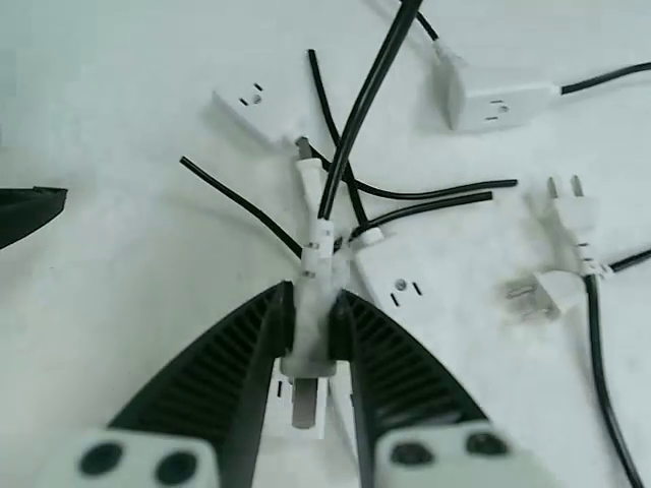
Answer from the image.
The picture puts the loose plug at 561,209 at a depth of 23.5cm.
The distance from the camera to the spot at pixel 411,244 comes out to 24.2cm.
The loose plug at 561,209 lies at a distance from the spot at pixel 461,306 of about 7.2cm.
